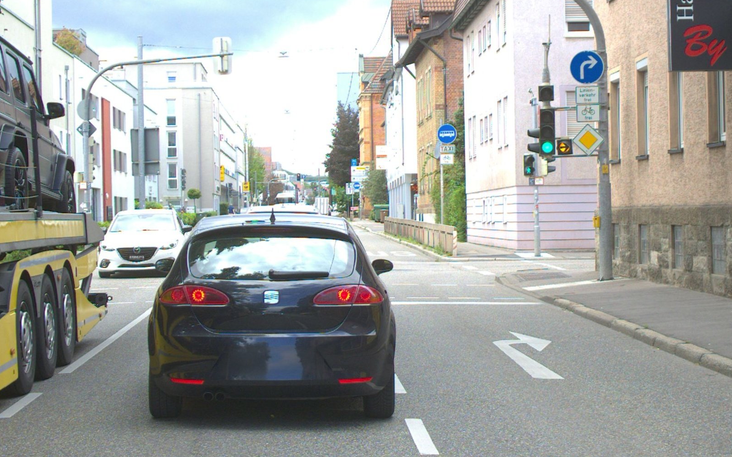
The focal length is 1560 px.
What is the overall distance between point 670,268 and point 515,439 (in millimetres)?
15602

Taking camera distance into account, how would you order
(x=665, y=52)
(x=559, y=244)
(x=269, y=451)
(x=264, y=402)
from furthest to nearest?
1. (x=559, y=244)
2. (x=665, y=52)
3. (x=264, y=402)
4. (x=269, y=451)

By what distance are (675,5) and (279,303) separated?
16210 millimetres

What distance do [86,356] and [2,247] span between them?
419cm

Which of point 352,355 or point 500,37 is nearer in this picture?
point 352,355

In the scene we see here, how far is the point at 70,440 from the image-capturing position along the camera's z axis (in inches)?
402

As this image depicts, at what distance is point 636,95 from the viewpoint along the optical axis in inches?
1105

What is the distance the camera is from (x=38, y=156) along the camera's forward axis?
14.6 metres

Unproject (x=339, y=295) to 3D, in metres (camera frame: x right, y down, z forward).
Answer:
(-0.17, 0.43, 10.14)

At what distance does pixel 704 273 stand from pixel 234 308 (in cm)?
1426

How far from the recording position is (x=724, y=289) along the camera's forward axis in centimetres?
2206

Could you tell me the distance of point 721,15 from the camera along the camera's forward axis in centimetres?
1996

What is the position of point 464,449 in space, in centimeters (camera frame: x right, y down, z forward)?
(62, 138, 985)

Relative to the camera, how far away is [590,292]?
2570cm

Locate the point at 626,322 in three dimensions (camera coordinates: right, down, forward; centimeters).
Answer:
(317, 114, 1905)

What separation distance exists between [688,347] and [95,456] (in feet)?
26.0

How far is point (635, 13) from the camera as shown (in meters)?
28.0

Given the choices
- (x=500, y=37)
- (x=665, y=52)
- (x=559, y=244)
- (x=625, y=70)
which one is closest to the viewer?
(x=665, y=52)

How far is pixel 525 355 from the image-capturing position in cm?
1589

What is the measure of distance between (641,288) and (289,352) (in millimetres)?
15969

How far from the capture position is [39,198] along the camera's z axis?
48.1 feet

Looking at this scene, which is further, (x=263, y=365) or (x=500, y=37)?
(x=500, y=37)

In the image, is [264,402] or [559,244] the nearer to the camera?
[264,402]
